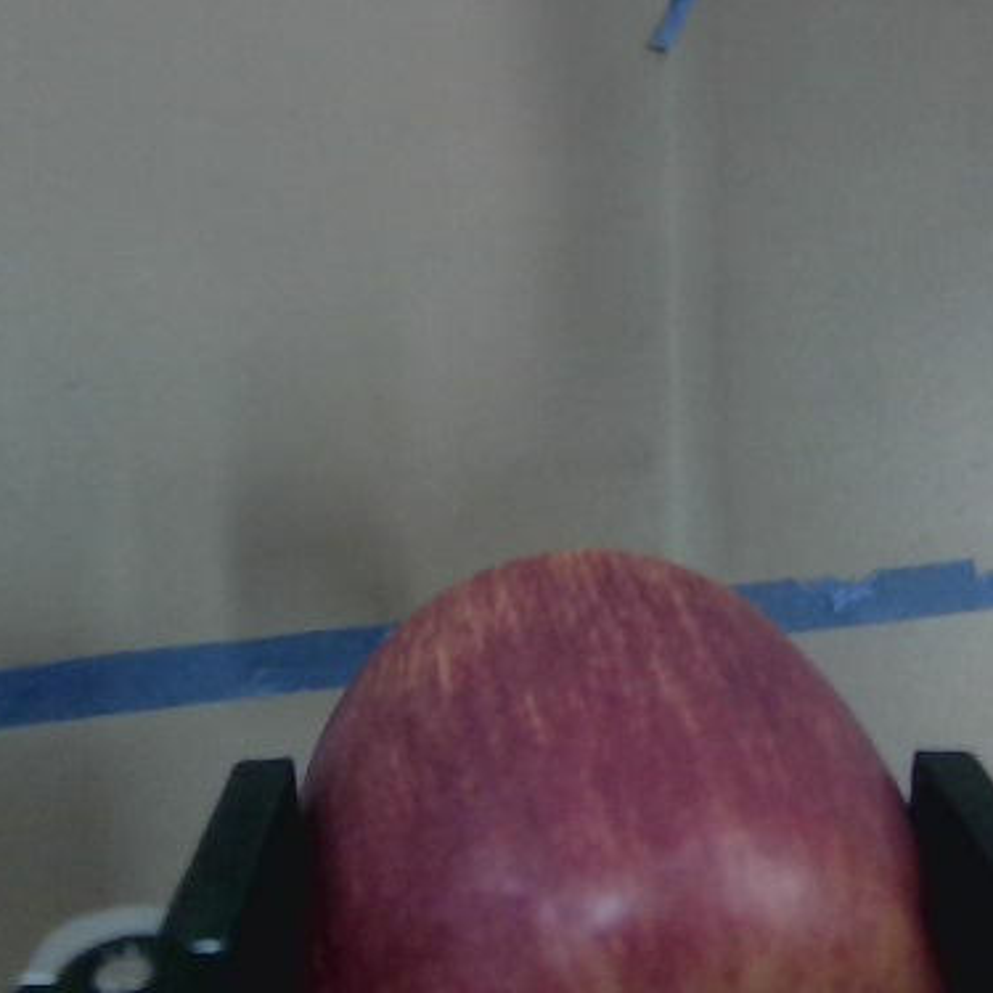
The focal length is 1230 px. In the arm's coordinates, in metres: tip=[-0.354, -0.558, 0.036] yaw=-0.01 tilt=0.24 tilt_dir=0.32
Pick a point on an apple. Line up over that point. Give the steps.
Apple: pixel (586, 782)
Where the gripper would land: (597, 802)
Error right in the picture ≈ -0.005 m
Error up in the picture ≈ 0.008 m
Picture right, in the arm's axes = (cos(yaw), sin(yaw)) = (cos(-0.01), sin(-0.01)) = (1.000, -0.010)
Picture up, in the arm's axes = (-sin(yaw), cos(yaw)) = (0.010, 1.000)
Move = error right × picture right + error up × picture up = -0.005 × (1.000, -0.010) + 0.008 × (0.010, 1.000) = (-0.005, 0.008) m
Goal = tip + move = (-0.354, -0.558) + (-0.005, 0.008) = (-0.359, -0.550) m
Length of the move = √((-0.005)² + 0.008²) = 0.009 m
Lined up already (within 0.02 m)? 0.009 < 0.02, so yes
